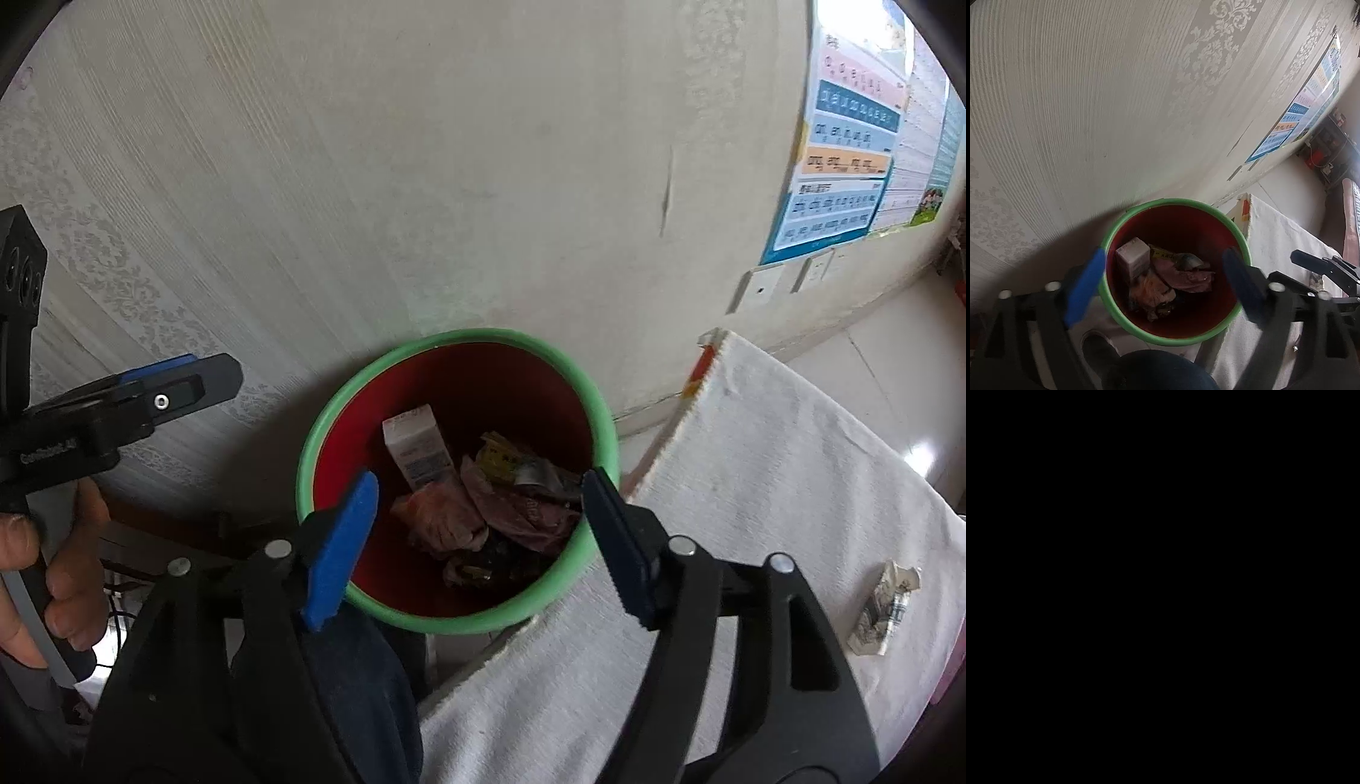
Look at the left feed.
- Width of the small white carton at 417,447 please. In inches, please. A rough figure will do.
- The breadth of the small white carton at 417,447 is about 2 inches.
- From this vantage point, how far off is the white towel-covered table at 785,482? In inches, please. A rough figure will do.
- Seen from the camera, the white towel-covered table at 785,482 lies at a depth of 8 inches.
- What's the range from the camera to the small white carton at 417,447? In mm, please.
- Measured from the camera, the small white carton at 417,447 is 341 millimeters away.
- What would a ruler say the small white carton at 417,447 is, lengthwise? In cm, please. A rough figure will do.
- The span of the small white carton at 417,447 along its longest direction is 7 centimeters.
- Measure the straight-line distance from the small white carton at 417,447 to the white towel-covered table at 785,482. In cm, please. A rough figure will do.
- The white towel-covered table at 785,482 lies at a distance from the small white carton at 417,447 of about 33 centimeters.
